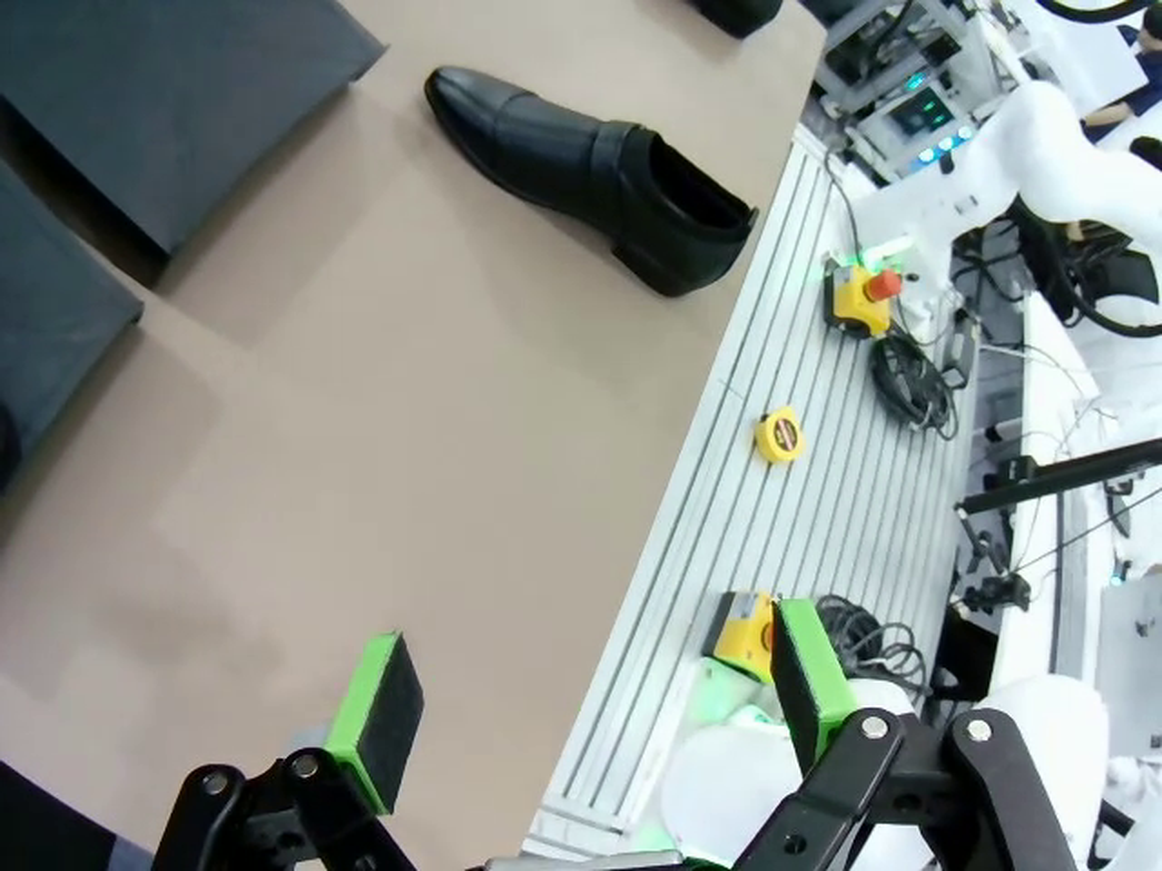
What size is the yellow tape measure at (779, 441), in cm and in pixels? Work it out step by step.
Real span: about 6.5 cm
Opposite edges: (779, 407), (779, 463)
Span in pixels = 463 - 407 = 56 px
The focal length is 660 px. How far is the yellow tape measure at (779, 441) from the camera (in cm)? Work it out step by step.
Distance from the camera = focal length * real span / span in pixels = 660 * 6.5 / 56 = 76.6 cm
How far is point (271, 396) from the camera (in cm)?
36.5
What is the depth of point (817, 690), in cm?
10.5
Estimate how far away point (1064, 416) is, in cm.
100.9
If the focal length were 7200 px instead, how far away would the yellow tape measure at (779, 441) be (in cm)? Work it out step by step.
Distance from the camera = focal length * real span / span in pixels = 7200 * 6.5 / 56 = 835.7 cm
